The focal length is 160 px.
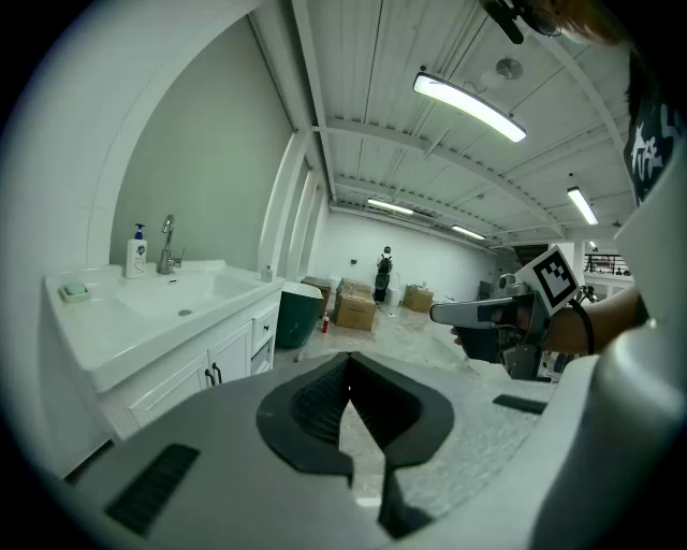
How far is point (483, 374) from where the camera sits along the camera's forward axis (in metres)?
1.525

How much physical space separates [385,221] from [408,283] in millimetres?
2180

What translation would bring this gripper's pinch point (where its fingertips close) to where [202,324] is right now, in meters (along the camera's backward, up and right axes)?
(-0.224, -0.079, -0.380)

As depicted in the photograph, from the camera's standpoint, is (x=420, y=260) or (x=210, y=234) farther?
(x=420, y=260)

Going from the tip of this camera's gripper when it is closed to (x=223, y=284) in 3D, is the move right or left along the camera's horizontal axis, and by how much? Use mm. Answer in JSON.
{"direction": "left", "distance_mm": 727}

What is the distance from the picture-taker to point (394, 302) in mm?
4719

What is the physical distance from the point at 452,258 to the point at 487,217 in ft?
6.575

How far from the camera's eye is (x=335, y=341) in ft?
6.778

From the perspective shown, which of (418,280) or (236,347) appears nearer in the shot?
(236,347)

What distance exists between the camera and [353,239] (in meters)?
5.131

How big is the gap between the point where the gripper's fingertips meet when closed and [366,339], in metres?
2.379

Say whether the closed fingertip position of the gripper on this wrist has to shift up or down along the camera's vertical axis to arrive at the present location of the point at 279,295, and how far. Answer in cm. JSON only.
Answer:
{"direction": "down", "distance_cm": 9.1}

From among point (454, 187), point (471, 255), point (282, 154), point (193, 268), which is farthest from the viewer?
point (471, 255)

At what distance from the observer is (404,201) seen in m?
3.659

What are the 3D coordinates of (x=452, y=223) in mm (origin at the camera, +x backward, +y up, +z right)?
(-4311, 1540, 3285)

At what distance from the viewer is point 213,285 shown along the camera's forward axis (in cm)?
81.1

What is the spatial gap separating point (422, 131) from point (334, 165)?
1.986 m

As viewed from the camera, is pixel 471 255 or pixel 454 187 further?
pixel 471 255

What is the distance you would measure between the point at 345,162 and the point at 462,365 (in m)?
4.076

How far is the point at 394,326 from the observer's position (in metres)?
3.078

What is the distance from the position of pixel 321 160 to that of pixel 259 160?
1.772m

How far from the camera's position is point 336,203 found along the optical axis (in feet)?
15.983

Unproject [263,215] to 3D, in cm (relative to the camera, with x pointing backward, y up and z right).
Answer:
(-174.6, 70.0, -96.3)

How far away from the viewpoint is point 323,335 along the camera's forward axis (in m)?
2.156

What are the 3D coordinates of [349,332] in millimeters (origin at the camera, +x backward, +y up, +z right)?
(-2420, -900, 71)

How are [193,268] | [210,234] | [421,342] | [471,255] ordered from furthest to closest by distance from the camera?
[471,255]
[421,342]
[210,234]
[193,268]

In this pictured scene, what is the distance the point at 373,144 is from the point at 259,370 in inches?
126.67
